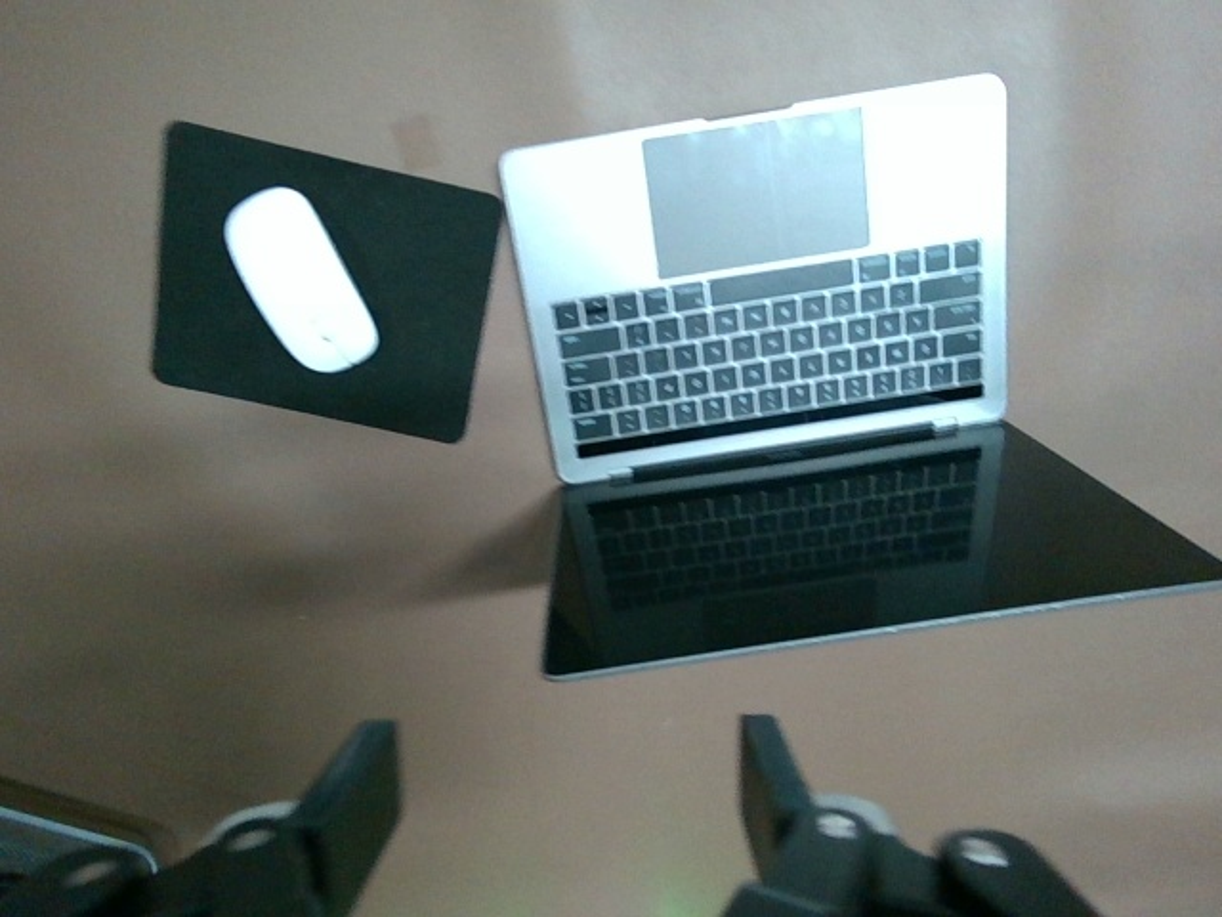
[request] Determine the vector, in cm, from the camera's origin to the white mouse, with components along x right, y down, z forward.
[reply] (-20.0, -13.0, 43.9)
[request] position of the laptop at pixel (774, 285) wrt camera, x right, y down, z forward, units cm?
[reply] (9.9, -11.4, 46.4)
